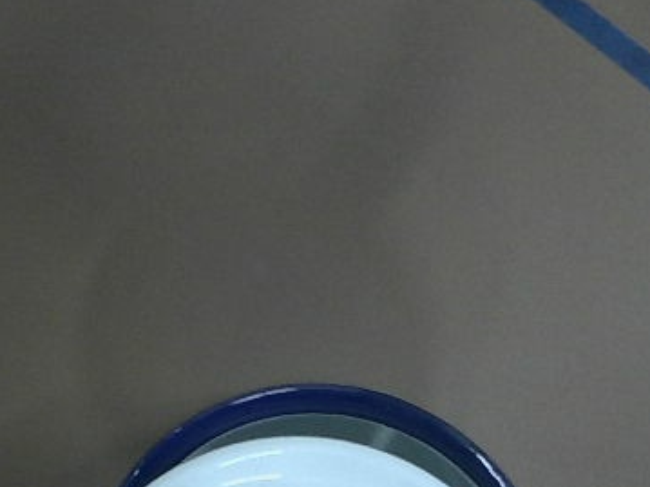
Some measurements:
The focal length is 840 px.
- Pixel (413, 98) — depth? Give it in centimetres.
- 29.8 cm
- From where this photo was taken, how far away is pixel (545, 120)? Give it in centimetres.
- 29.9 cm
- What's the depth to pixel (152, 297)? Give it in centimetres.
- 28.7 cm
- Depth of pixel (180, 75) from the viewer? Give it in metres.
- 0.295 m
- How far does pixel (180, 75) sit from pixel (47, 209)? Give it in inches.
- 2.6 in
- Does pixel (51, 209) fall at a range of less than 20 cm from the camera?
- No
